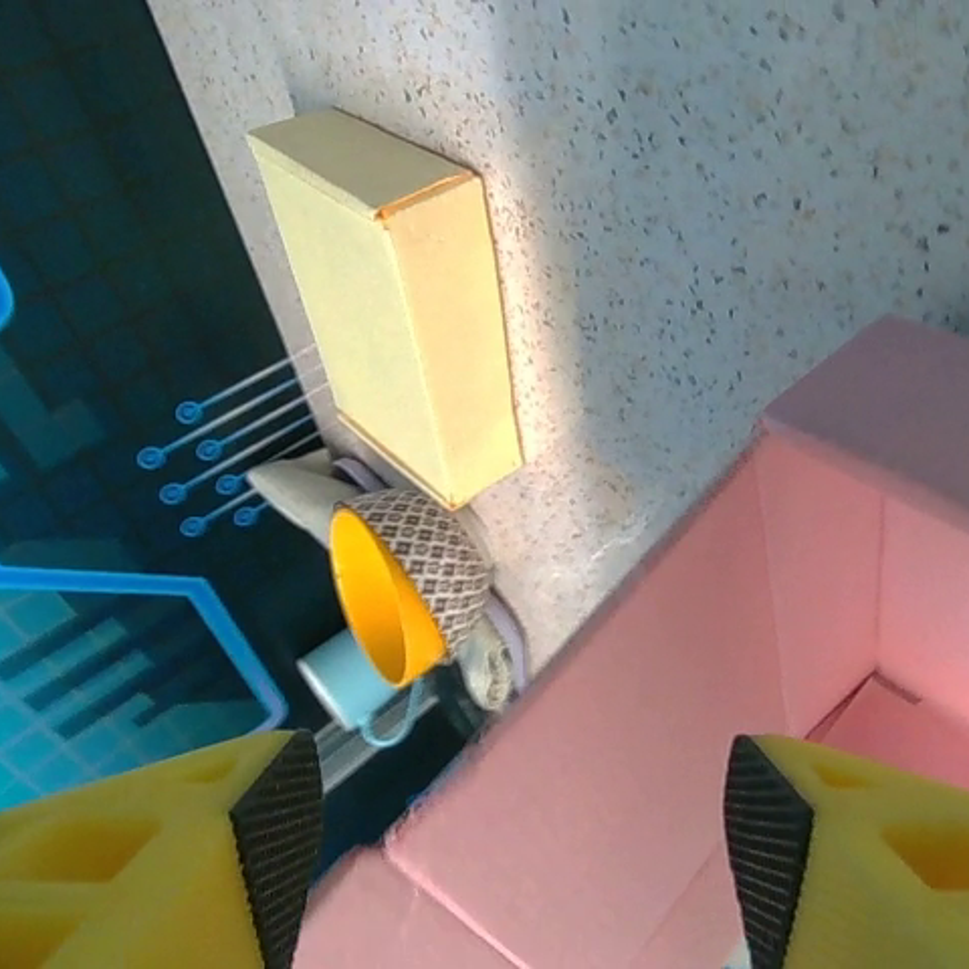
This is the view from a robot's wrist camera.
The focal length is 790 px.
Operator: The pale yellow box located at column 382, row 221 doesn't move. Which direction in the frame, up or down, does the pink paper box located at column 911, row 586 have to travel to reach it?
Robot: up
Operator: In the frame, are the jaws right or left of the pale yellow box located at column 382, row 221?
Robot: right
Operator: Looking at the picture, would you say the pale yellow box located at column 382, row 221 is left or right of the pink paper box located at column 911, row 586?
Robot: left
